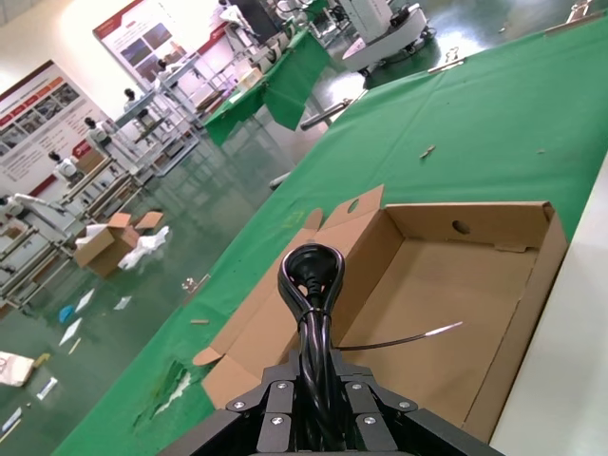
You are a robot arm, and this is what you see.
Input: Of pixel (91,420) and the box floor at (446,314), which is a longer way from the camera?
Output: pixel (91,420)
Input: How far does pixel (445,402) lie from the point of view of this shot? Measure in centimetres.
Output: 29.2 centimetres
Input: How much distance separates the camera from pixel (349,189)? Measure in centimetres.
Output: 63.6 centimetres
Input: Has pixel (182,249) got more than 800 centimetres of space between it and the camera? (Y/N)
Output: N
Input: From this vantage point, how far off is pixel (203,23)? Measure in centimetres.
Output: 787.6 centimetres
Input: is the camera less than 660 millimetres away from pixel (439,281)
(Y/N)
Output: Y
